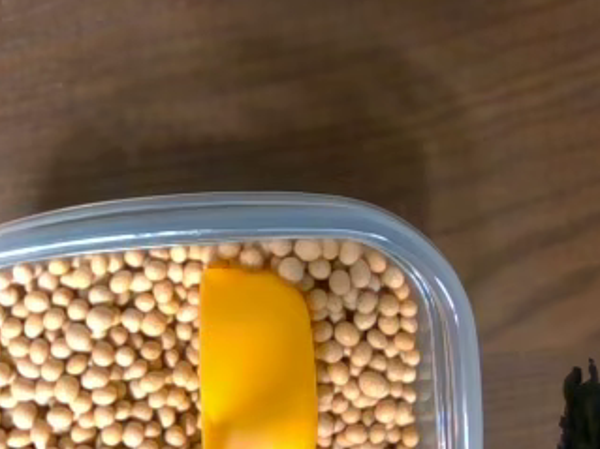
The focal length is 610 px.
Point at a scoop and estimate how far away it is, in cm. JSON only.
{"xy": [256, 339], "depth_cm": 16.6}
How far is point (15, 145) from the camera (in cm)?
22.8
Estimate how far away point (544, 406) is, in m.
0.239
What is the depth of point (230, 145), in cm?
22.7
